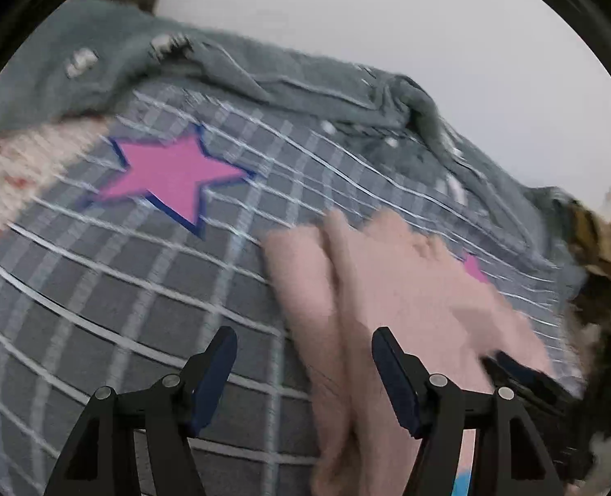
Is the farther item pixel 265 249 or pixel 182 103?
pixel 182 103

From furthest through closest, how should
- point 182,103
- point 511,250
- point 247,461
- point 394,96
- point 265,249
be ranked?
point 511,250 > point 394,96 > point 182,103 > point 265,249 > point 247,461

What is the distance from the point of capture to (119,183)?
179 mm

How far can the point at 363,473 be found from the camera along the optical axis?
82 mm

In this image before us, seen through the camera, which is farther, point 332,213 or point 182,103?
point 182,103

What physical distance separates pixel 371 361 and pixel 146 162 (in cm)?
26.2

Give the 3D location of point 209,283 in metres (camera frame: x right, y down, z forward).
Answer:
(-0.061, 0.022, 0.151)

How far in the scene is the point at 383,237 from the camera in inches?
10.18

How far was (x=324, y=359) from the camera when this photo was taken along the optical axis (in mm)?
128

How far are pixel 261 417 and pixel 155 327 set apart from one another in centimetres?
7.4

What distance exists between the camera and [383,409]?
9.9 centimetres

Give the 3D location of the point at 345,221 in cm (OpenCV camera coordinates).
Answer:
(3.6, -2.4, 22.5)

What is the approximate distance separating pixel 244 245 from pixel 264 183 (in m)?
0.099

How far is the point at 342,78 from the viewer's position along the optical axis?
0.376 metres

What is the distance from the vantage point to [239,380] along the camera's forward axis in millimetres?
115

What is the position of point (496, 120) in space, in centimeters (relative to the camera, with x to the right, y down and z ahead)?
(67.0, -46.6, 60.9)

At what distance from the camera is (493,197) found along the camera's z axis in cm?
43.5

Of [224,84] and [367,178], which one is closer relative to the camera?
[224,84]

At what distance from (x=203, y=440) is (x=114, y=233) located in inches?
5.83

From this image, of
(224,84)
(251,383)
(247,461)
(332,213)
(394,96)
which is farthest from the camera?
(394,96)

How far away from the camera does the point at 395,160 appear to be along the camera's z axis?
388 millimetres

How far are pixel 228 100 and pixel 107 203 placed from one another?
0.216 metres

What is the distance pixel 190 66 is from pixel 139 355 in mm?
378
